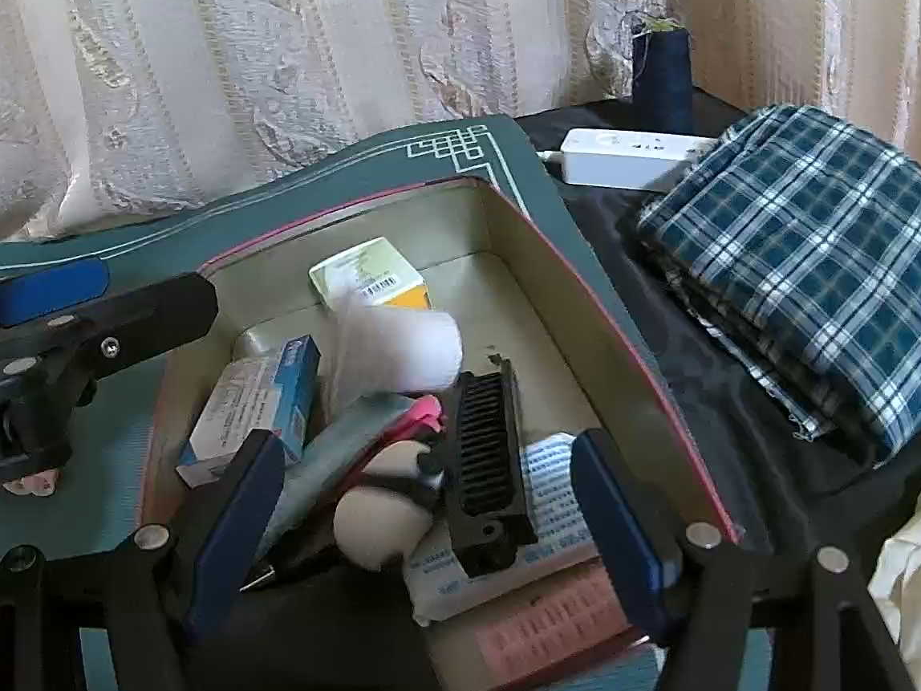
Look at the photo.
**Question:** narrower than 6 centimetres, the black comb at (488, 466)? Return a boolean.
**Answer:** True

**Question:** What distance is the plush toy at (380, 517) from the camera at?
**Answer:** About 14.7 centimetres

